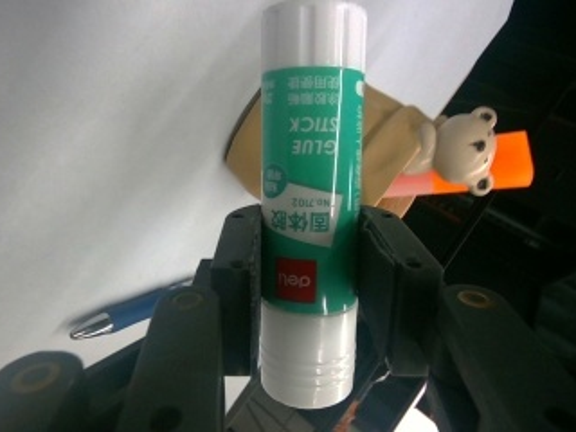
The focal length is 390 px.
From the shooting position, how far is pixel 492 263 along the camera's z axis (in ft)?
5.475

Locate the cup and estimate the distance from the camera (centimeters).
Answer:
(384,135), 15.8 centimeters

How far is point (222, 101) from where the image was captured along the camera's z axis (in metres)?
0.168

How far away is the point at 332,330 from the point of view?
0.084 meters

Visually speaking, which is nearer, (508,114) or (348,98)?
(348,98)

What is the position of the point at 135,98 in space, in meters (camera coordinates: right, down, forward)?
(-0.052, -0.040, 0.132)

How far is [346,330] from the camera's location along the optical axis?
3.41 inches

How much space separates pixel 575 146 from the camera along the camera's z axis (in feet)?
4.081

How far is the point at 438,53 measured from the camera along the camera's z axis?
37.1 cm

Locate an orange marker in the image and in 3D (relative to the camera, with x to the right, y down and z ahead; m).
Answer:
[508, 162], at (0.095, -0.023, 0.171)

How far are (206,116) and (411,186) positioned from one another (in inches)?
4.04

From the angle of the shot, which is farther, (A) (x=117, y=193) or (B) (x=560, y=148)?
(B) (x=560, y=148)

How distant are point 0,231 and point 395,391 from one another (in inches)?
64.25

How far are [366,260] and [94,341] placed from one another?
6.19 inches

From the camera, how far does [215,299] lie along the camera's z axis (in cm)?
6.5

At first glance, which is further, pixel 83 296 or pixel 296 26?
pixel 83 296

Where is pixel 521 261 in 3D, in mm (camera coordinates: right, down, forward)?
(959, 189, 1636)

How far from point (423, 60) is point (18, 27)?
330mm

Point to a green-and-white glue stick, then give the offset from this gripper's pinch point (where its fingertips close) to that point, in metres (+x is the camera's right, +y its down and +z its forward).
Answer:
(312, 180), offset (0.000, -0.013, -0.036)

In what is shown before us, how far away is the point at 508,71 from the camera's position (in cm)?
134.0
